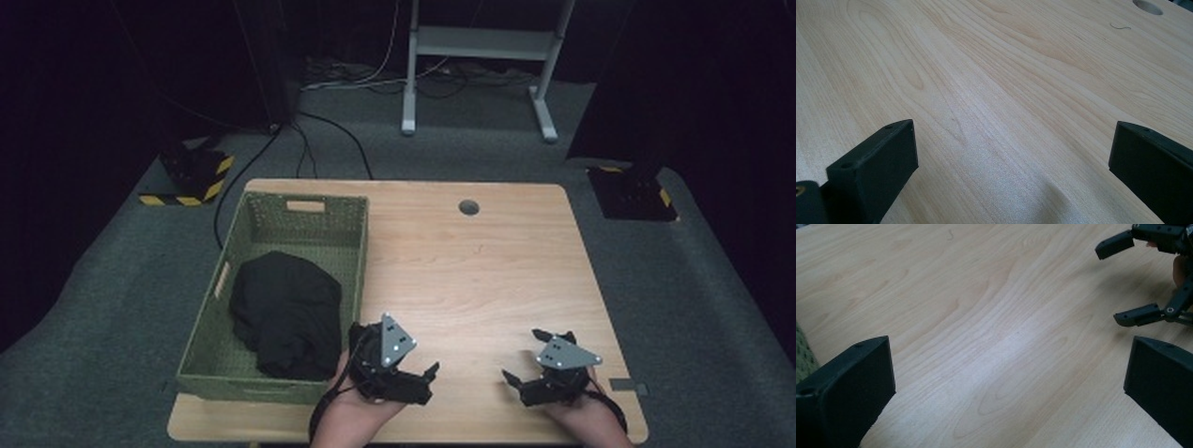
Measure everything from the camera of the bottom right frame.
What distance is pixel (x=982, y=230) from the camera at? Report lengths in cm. Roughly 39.8 centimeters
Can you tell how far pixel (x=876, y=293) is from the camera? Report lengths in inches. Roughly 12.3 inches
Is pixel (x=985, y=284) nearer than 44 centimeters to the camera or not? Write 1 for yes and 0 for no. 1
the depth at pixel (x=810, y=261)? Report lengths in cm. Roughly 35.1 centimeters
